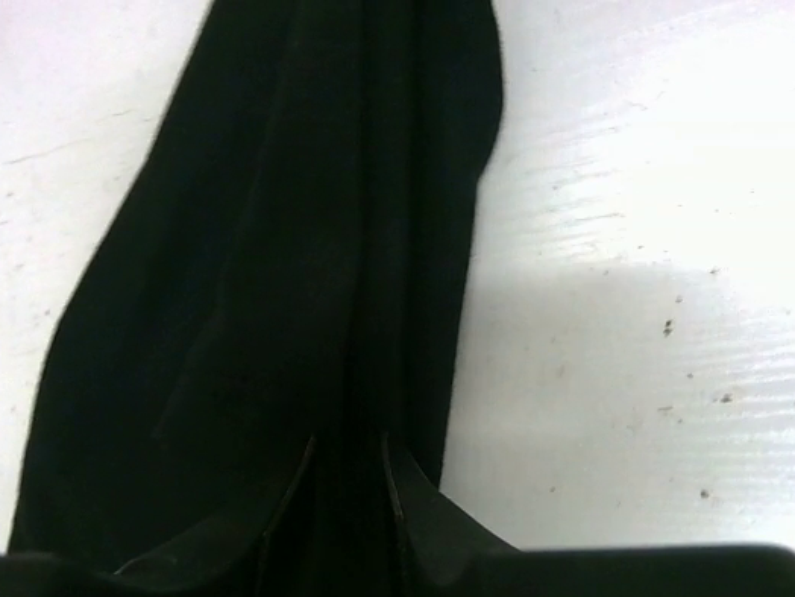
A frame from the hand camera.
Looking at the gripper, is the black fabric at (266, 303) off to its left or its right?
Left.
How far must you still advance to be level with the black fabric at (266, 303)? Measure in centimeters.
~3.7 cm.
